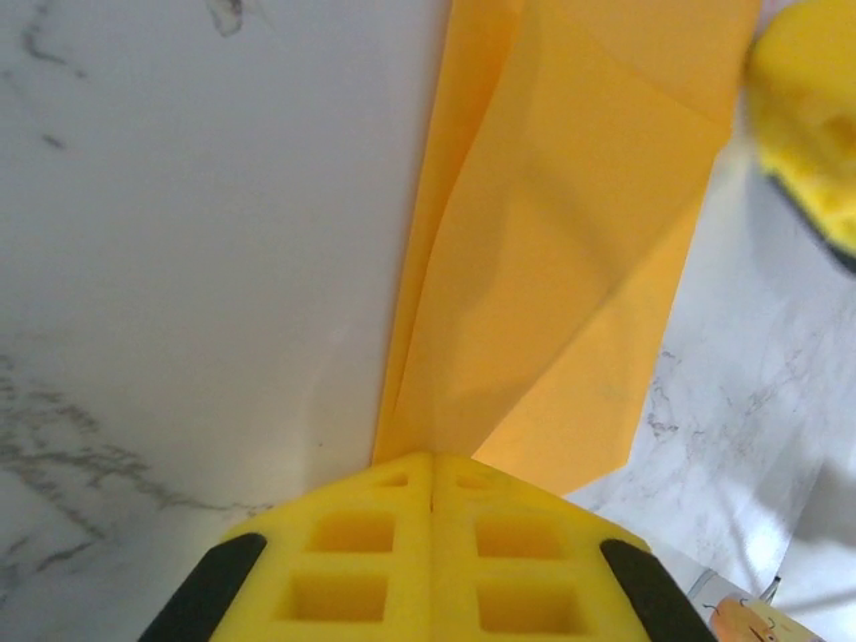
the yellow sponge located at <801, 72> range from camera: 11 cm
